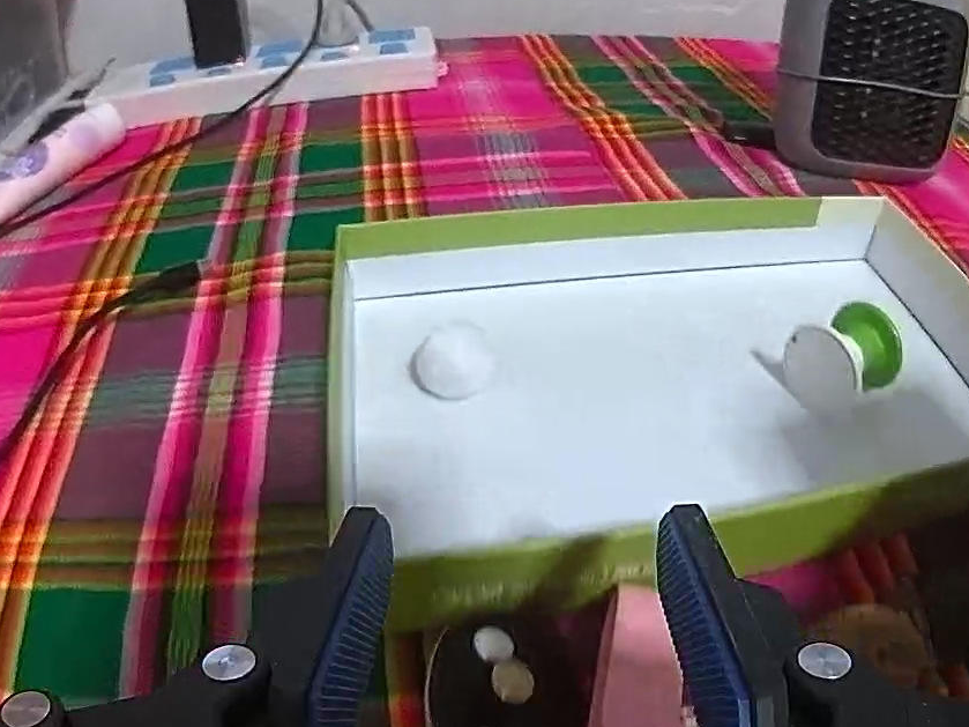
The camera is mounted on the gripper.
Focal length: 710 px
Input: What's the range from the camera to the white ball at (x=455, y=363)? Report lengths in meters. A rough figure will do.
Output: I'd estimate 0.22 m.
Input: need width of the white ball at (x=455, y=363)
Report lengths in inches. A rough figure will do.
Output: Around 1 in, I'd say.
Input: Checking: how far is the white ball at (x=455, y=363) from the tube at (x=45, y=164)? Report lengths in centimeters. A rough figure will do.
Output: The distance is about 30 cm.
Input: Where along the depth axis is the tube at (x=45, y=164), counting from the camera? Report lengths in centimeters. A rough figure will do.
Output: Roughly 34 cm.
